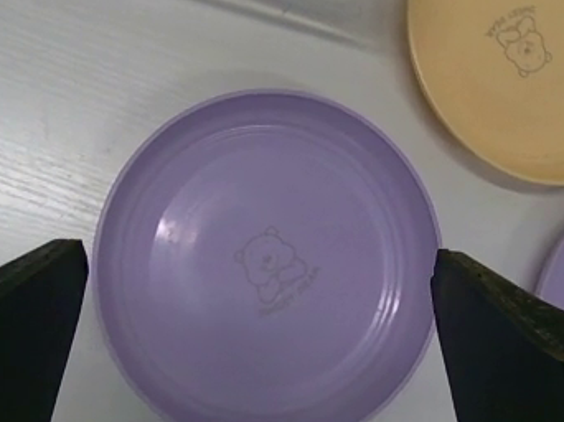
Could you tell me how far to the left or right the cream plate at x=538, y=37 is from the fingers, in mm?

right 180

Work out how far the cream plate at x=538, y=37 is from the camera's viewpoint. I need it in mm. Digits only.

440

